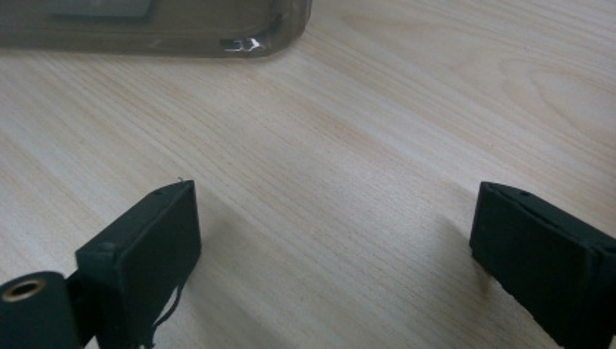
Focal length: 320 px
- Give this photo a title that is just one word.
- Tabletop
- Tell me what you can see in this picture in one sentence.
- My two dark gripper fingers are open over a pale wood-grain surface, with part of a grey, see-through tray at the top left.
- how far away is the spot at (241, 214) from the camera in this shot
(Unit: centimetres) Answer in a sentence.
- The camera sees the spot at (241, 214) at a depth of 10.6 centimetres.
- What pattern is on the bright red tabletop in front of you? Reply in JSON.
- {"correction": "the tabletop is not bright red; it is pale beige", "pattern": "wood grain"}
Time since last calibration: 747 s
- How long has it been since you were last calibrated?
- It has been 747 seconds since my last calibration.
- From this vantage point, how far off is the box located at (167, 25) (centimetres)? Answer in a sentence.
- Along the camera's viewing axis, the box located at (167, 25) is 14.9 centimetres out.
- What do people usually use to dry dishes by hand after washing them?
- A tea towel
- How far into the scene is the spot at (191, 192), counting from the camera (centimetres)? Answer in a sentence.
- In camera coordinates, the spot at (191, 192) has a depth of 8.4 centimetres.
